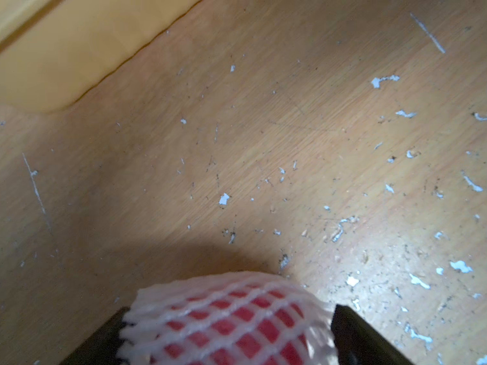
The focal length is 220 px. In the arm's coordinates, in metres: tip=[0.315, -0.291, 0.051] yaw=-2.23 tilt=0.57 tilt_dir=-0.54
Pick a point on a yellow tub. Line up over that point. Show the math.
Yellow tub: pixel (26, 52)
Where the gripper would land: (235, 288)
Offset right in the image ≈ -0.098 m
Offset up in the image ≈ 0.115 m
Image right, in the arm's axes = (cos(yaw), sin(yaw)) = (cos(-2.23), sin(-2.23)) = (-0.612, -0.790)
Image up, in the arm's axes = (-sin(yaw), cos(yaw)) = (0.790, -0.612)
Move = offset right × image right + offset up × image up = -0.098 × (-0.612, -0.790) + 0.115 × (0.790, -0.612) = (0.151, 0.007) m
Goal = tip + move = (0.315, -0.291) + (0.151, 0.007) = (0.466, -0.284) m
Distance to move = √(0.151² + 0.007²) = 0.151 m
Already lined up (within 0.02 m)? 0.151 ≥ 0.02, so no
